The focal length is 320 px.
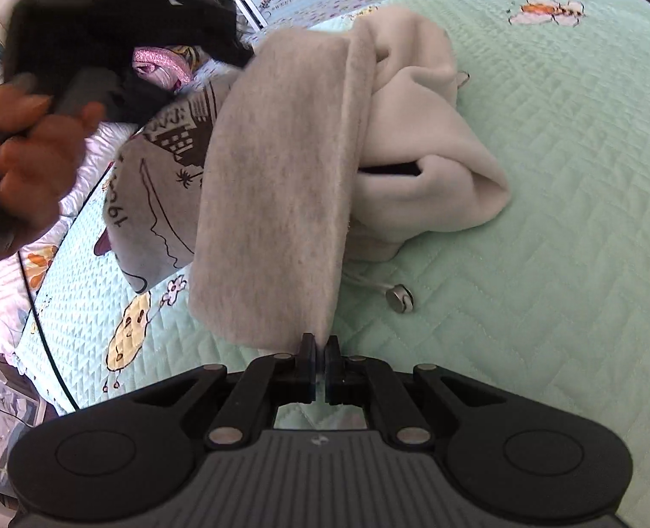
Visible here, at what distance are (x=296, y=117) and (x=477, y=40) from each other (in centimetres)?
31.1

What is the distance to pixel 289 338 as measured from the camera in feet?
0.435

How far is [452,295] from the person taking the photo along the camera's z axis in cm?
14.4

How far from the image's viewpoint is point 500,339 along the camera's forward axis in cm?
12.1

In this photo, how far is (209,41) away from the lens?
5.10 inches

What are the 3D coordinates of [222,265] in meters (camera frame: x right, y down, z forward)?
(-0.046, 0.001, 0.139)

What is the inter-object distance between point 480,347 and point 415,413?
0.077 meters

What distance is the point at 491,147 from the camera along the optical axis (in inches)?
7.18

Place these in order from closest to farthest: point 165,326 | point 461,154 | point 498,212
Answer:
point 461,154 < point 498,212 < point 165,326

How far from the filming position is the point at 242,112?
0.145 metres

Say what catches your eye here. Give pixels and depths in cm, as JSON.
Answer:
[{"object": "bed", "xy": [556, 202], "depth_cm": 13.9}, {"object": "grey sweatshirt", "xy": [274, 189], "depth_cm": 14.2}]

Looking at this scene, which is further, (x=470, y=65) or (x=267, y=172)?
(x=470, y=65)

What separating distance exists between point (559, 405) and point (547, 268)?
65 mm

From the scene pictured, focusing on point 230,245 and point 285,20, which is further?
point 285,20

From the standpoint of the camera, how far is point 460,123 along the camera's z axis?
0.128 m

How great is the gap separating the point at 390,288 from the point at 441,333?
35 mm

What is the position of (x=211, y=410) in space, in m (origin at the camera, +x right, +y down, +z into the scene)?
(-0.030, 0.038, 0.073)

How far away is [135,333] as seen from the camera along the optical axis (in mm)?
252
